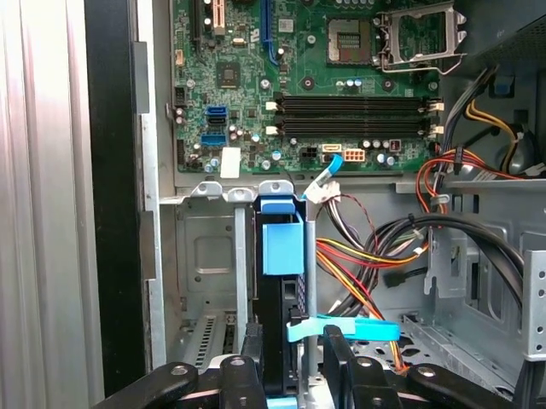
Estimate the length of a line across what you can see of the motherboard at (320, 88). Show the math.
Actual span ≈ 24.2 cm
Endpoints: (173, 88), (438, 88)
Apparent span = 438 - 173 = 265 px
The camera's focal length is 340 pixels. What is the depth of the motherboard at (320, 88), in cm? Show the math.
Distance from the camera = focal length · actual span / apparent span = 340 · 24.2 / 265 = 31.0 cm
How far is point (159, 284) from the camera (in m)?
0.158
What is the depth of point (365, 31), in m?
0.306
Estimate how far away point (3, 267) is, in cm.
31.3
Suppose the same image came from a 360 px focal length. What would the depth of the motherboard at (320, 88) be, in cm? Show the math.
Distance from the camera = focal length · actual span / apparent span = 360 · 24.2 / 265 = 32.9 cm
